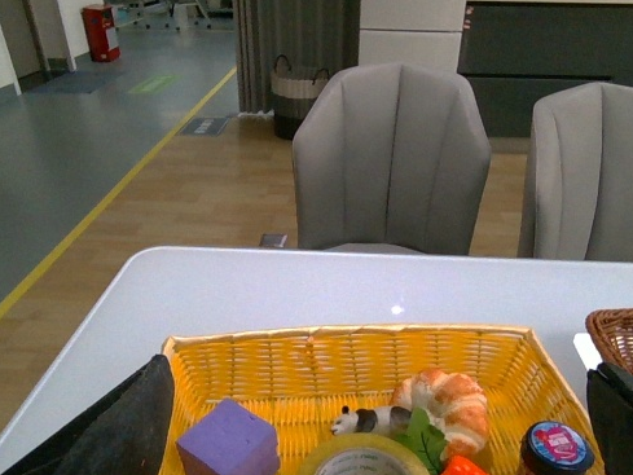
### Determine the additional camera distance of the surface at (21, 339) over the surface at (127, 403).
(a) 345.4 centimetres
(b) 722.5 centimetres
(c) 165.1 centimetres
c

### Determine the additional camera distance of the surface at (414, 70) over the surface at (453, 370).
(a) 63.2 centimetres
(b) 135.5 centimetres
a

### Determine the additional camera distance of the surface at (48, 408) over the surface at (69, 449).
(a) 21.2 centimetres
(b) 100.6 centimetres
(c) 46.1 centimetres
c

### Estimate the distance between the camera and the surface at (574, 197).
(a) 31.0 centimetres
(b) 108.3 centimetres
(c) 58.0 centimetres
(d) 16.6 centimetres
b

### Roughly how far is the surface at (574, 197) from the surface at (453, 370) in the actual scene?
(a) 24.6 centimetres
(b) 14.4 centimetres
(c) 71.4 centimetres
(d) 41.9 centimetres
c

